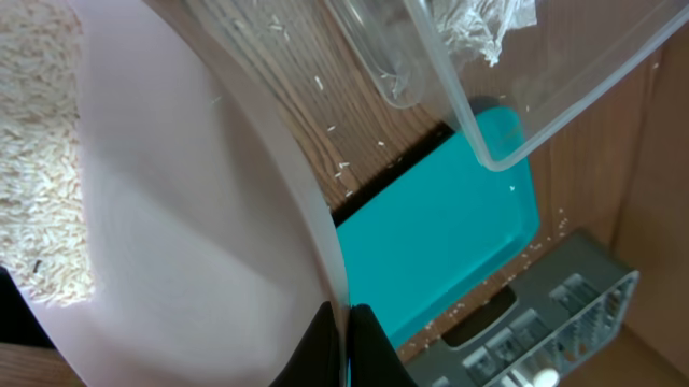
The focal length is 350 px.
Q: Which of these two is further from the camera: point column 596, row 209, point column 487, row 190?
A: point column 596, row 209
Q: For the log: distance between point column 488, row 175 and point column 596, row 209 (m)? Digits only.
A: 0.346
Q: Would you say point column 391, row 70 sits under 0.13 meters away from the camera? True or false?
A: false
Q: Distance from camera: which is greater, point column 315, row 116 or point column 488, row 175?
A: point column 488, row 175
Q: what is distance between point column 315, row 116 and point column 327, row 153
Answer in m. Digits only.
A: 0.034
Q: From the camera, how far is point column 657, row 270 (m)? Digits only.
A: 0.674
Q: What is the distance between the camera and point column 327, row 153 (m)? Digits only.
A: 0.275
